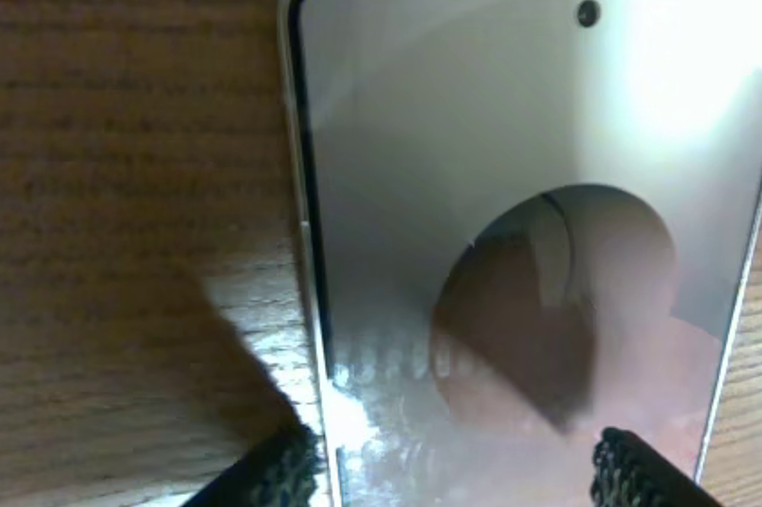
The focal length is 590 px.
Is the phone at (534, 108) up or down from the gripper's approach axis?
up

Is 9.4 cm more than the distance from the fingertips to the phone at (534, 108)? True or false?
true

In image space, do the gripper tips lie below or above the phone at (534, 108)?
below

